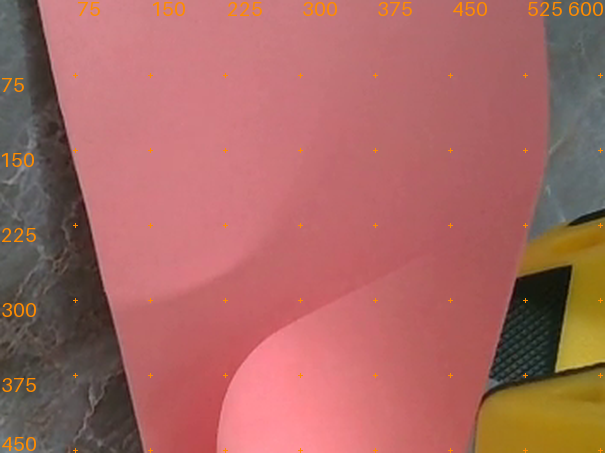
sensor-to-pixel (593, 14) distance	212 mm
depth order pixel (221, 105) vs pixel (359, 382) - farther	pixel (359, 382)
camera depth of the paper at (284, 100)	140 mm
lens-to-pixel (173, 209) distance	125 mm
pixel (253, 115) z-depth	135 mm
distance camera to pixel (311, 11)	142 mm
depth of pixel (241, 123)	133 mm
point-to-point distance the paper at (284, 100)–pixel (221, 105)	16 mm
